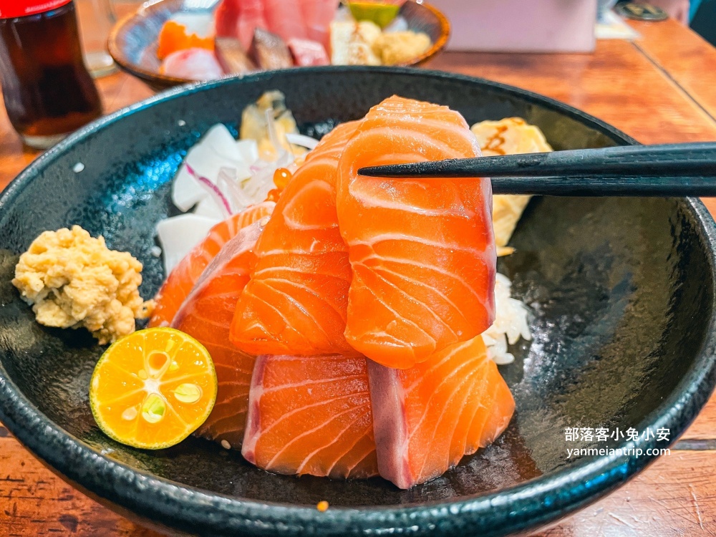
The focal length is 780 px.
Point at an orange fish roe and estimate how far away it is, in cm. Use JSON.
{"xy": [180, 40], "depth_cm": 42.0}
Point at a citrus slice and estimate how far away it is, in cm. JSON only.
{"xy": [152, 388], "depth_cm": 21.2}
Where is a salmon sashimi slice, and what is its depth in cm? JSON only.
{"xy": [414, 236], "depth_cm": 19.6}
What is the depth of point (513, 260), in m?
0.286
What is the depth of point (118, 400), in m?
0.209
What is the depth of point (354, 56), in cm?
40.9
